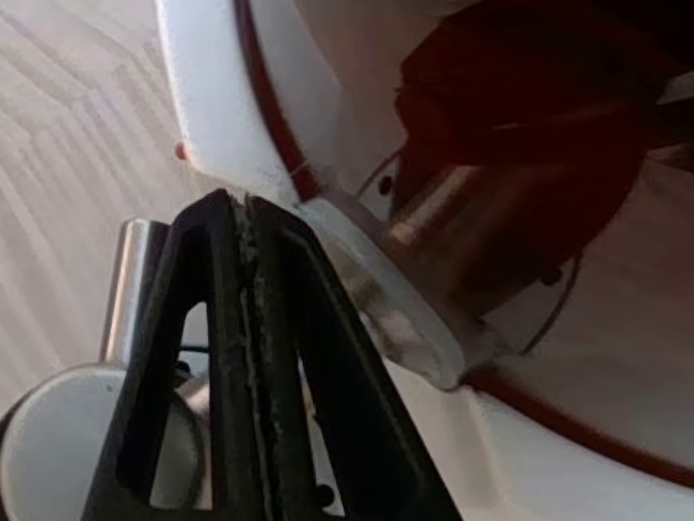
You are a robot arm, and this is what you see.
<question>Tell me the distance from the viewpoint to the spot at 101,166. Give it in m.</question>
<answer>Maybe 0.376m.</answer>
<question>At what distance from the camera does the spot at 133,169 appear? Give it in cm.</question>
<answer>I'd say 37.6cm.</answer>
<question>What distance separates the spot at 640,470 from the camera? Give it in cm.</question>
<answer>I'd estimate 14.2cm.</answer>
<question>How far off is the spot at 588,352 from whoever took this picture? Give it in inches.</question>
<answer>Approximately 4.9in.</answer>
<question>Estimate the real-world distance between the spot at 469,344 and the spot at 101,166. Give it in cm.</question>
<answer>Around 27.5cm.</answer>
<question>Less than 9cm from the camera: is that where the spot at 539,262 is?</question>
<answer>No.</answer>
